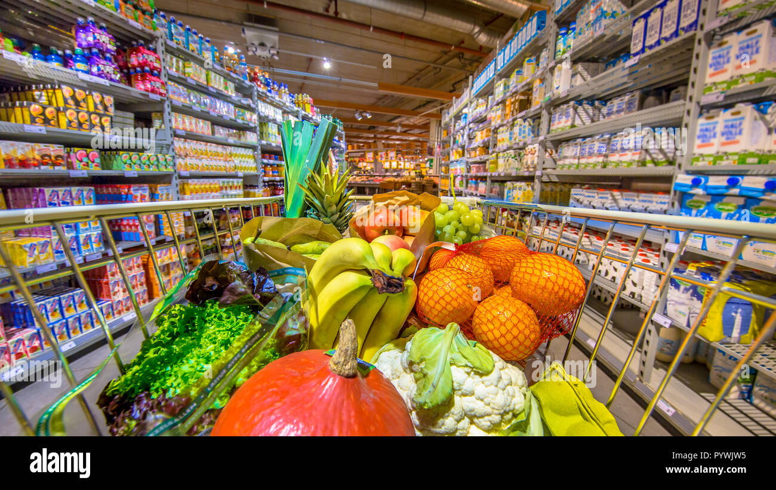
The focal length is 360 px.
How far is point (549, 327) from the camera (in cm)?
47.4
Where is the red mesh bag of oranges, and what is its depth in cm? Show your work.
Pixel: (501, 295)
Edge pixels: (418, 284), (579, 304)
Size in the image = √((579 − 418)² + (304 − 284)²) = 162 px
Physical size ≈ 20.3 cm
Depth = focal length × physical size / size in the image = 360 × 20.3 / 162 = 45.1 cm
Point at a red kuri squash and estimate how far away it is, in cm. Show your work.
Pixel: (317, 397)
Edge pixels: (227, 403), (400, 395)
Size in the image = √((400 − 227)² + (403 − 395)²) = 173 px
Physical size ≈ 14.7 cm
Depth = focal length × physical size / size in the image = 360 × 14.7 / 173 = 30.6 cm
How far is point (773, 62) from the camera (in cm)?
72.9
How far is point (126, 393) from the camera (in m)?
0.317
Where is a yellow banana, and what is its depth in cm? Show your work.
Pixel: (390, 320)
Edge pixels: (363, 359), (414, 282)
Size in the image = √((414 − 363)² + (359 − 282)²) = 92 px
Physical size ≈ 11.7 cm
Depth = focal length × physical size / size in the image = 360 × 11.7 / 92 = 45.8 cm
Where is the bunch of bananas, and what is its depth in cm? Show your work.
Pixel: (359, 293)
Edge pixels: (310, 347), (403, 249)
Size in the image = √((403 − 310)² + (347 − 249)²) = 135 px
Physical size ≈ 16.4 cm
Depth = focal length × physical size / size in the image = 360 × 16.4 / 135 = 43.7 cm
